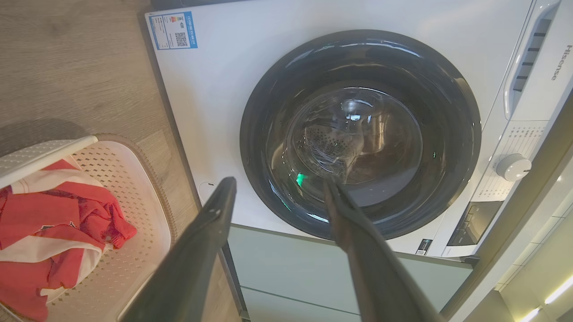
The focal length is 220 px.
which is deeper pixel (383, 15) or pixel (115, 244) pixel (115, 244)
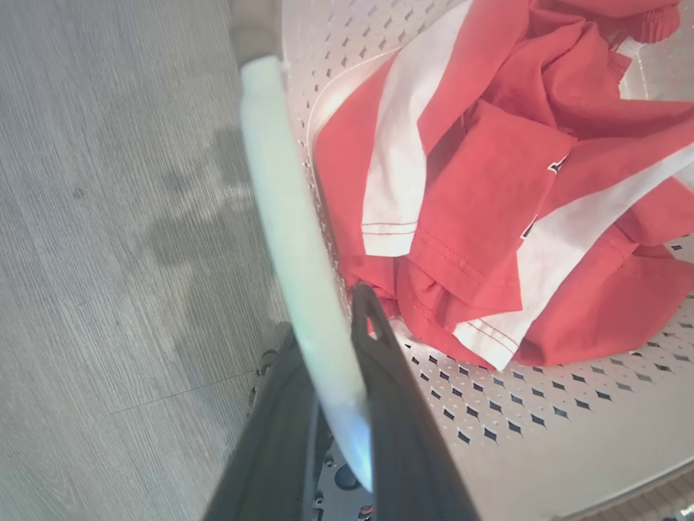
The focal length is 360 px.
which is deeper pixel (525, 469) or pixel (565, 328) pixel (565, 328)
